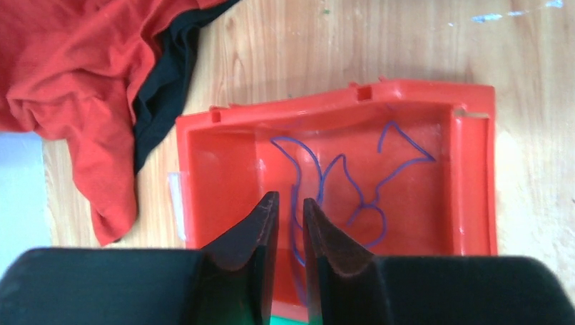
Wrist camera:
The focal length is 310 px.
(1) How far does the point at [474, 40] lie from the point of view of this shot, in cm?
Solution: 18.4
(2) How far does the point at [41, 230] lie from the point of view of this shot, in cm?
Solution: 43.5
(3) How far does the point at [344, 78] lie from the point of view of this shot, in cm?
Solution: 22.4
